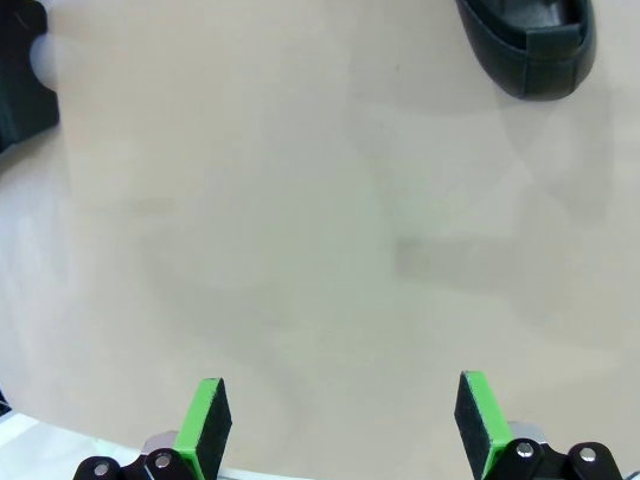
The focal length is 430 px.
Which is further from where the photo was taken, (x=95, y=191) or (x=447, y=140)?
(x=95, y=191)

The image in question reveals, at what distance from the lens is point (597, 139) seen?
22.8cm

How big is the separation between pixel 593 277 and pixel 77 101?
0.49m

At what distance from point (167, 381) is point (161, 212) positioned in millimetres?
179

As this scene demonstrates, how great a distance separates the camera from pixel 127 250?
0.40 meters

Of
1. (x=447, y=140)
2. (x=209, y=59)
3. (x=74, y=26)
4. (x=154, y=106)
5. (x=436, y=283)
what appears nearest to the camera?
(x=447, y=140)

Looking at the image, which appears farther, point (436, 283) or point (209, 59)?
point (209, 59)

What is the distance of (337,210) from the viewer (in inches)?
12.05

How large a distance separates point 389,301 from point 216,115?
0.20 metres

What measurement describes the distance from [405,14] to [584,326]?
0.24m

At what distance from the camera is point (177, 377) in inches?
16.15

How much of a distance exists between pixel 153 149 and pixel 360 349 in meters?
0.25

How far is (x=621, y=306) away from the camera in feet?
0.79

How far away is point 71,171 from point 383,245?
342 millimetres

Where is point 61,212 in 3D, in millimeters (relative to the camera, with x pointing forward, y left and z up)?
(431, 296, 34)

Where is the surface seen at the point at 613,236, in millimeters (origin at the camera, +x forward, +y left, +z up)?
(235, -190, 5)

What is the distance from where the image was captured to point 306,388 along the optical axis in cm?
35.1

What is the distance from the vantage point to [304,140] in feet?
1.00

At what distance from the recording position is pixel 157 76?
0.34 metres

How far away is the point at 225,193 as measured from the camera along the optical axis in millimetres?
339

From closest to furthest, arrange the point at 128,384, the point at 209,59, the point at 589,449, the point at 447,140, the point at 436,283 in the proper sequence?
the point at 589,449
the point at 447,140
the point at 436,283
the point at 209,59
the point at 128,384

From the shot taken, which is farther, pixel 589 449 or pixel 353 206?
pixel 353 206

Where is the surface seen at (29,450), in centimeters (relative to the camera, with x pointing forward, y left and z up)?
(113.1, 103.1, -71.7)
